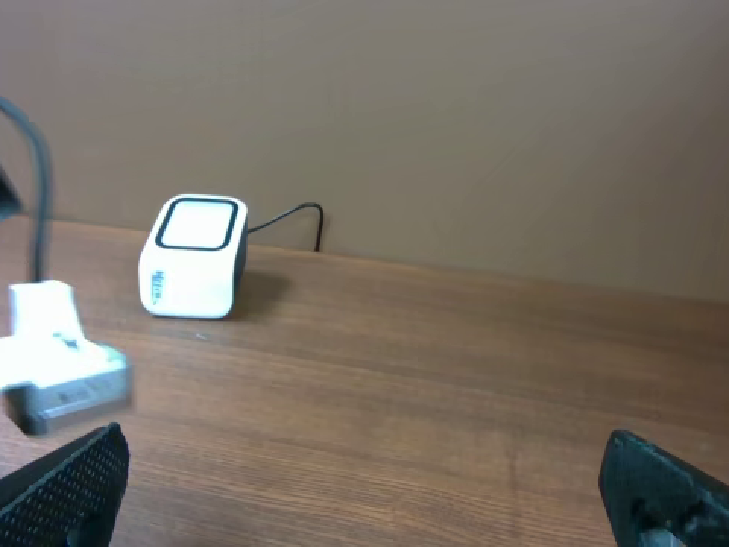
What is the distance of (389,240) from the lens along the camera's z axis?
0.64m

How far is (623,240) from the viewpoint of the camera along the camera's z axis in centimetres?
59.5

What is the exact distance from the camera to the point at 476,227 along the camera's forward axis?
0.61 metres

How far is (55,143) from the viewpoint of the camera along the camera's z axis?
0.64m

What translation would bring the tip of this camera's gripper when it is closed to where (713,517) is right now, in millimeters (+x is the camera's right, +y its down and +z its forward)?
(47, -2, -29)

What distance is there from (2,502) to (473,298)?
0.53 m

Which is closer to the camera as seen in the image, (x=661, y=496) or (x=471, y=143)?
(x=661, y=496)

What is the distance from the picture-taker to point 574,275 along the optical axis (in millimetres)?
623

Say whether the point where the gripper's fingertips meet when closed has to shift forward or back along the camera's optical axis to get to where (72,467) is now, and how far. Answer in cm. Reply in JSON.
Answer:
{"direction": "back", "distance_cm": 1.7}

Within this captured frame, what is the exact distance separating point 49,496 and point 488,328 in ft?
1.54

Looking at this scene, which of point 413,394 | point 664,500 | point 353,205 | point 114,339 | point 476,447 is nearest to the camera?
point 664,500

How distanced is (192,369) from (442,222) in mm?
347

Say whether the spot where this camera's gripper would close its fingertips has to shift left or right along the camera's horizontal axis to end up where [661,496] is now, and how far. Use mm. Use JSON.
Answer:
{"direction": "right", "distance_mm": 46}

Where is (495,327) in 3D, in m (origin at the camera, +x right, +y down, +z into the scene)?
(0.137, 0.056, 0.513)

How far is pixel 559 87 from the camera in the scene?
20.89 inches

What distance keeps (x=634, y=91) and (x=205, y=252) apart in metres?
0.48

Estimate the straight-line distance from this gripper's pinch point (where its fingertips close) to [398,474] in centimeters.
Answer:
25.5

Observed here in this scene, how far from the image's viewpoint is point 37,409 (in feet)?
0.62

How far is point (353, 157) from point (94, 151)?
1.118 ft

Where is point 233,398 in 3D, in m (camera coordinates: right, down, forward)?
(-0.102, 0.098, 0.384)

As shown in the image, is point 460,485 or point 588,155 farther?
point 588,155

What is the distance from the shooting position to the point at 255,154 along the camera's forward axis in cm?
61.1

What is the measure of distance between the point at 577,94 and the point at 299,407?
0.44 m

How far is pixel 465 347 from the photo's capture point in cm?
47.6

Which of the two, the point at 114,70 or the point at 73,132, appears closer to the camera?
the point at 114,70

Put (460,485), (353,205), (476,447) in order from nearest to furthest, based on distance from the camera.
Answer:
(460,485), (476,447), (353,205)

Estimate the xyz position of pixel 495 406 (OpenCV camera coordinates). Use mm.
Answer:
(107, 108, 400)
